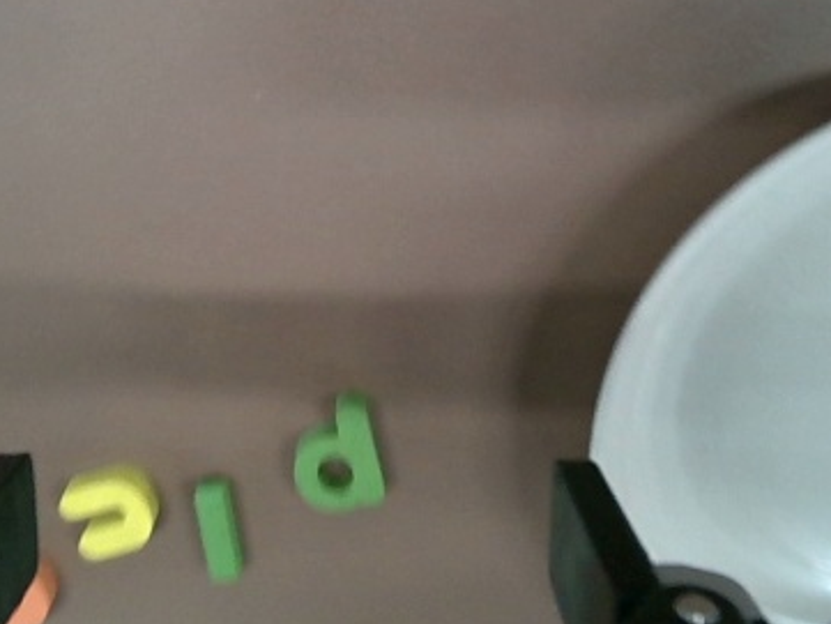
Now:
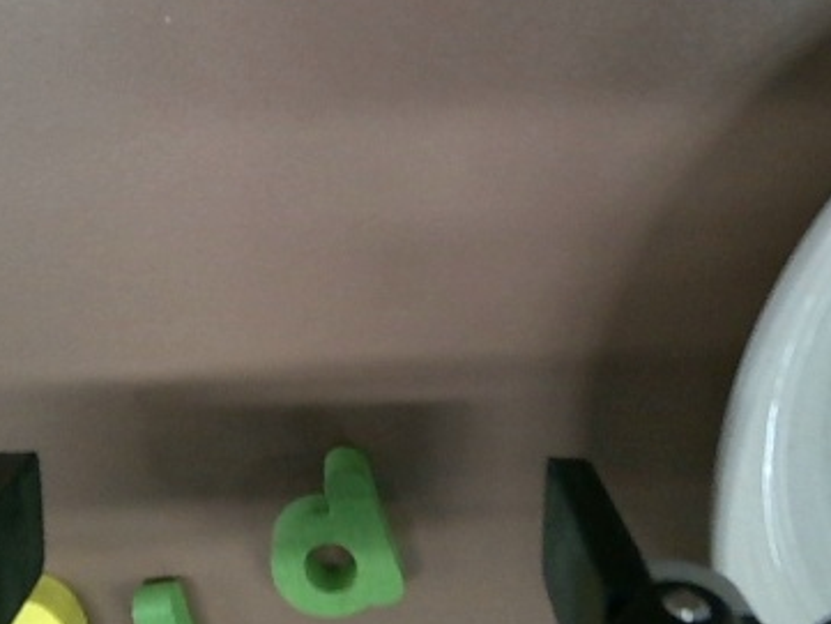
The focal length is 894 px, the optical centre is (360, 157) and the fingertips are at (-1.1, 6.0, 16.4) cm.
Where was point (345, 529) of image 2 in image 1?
[347, 447]
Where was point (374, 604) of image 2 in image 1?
[364, 504]
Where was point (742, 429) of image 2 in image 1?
[618, 386]
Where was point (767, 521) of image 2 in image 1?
[634, 454]
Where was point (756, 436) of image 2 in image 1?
[628, 392]
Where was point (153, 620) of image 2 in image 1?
[207, 507]
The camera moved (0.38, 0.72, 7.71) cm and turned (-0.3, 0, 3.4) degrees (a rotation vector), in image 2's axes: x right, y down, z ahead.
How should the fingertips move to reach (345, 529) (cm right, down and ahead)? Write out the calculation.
Same point in image 1: (347, 447)
Lens distortion: small
With the camera's turn undone = (347, 447) rotated by (0.3, 0, -3.4) degrees = (364, 442)
Parallax in y = 442 - 529 = -87 px
Pixels from centre = 442 - 157 = 285 px
Depth = (focal length * move down - pixels from centre * move ahead) / parallax = (894 * 0.72 - 285 * 7.71) / (-87) = (643.68 - 2197.35) / (-87) = -1553.67 / (-87) = 17.9 cm
Right of the camera = (x - centre x) * depth / focal length = (345 - 360) * 17.9 / 894 = -0.3 cm
Down from the camera = (y - centre y) * depth / focal length = (529 - 157) * 17.9 / 894 = 7.4 cm
From the fingertips = (right, down, depth) - fingertips = (-0.3, 7.4, 17.9) - (-1.1, 6.0, 16.4) = (0.8, 1.4, 1.5) cm
Between the fingers? maybe
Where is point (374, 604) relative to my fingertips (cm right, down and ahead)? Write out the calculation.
Same point in image 1: (364, 504)
Lens distortion: small
With the camera's turn undone = (364, 504) rotated by (0.3, 0, -3.4) degrees = (384, 498)
Parallax in y = 498 - 604 = -106 px
Pixels from centre = 498 - 157 = 341 px
Depth = (focal length * move down - pixels from centre * move ahead) / parallax = (894 * 0.72 - 341 * 7.71) / (-106) = (643.68 - 2629.11) / (-106) = -1985.43 / (-106) = 18.7 cm
Right of the camera = (x - centre x) * depth / focal length = (374 - 360) * 18.7 / 894 = 0.3 cm
Down from the camera = (y - centre y) * depth / focal length = (604 - 157) * 18.7 / 894 = 9.3 cm
From the fingertips = (right, down, depth) - fingertips = (0.3, 9.3, 18.7) - (-1.1, 6.0, 16.4) = (1.4, 3.3, 2.3) cm
Between the fingers? no
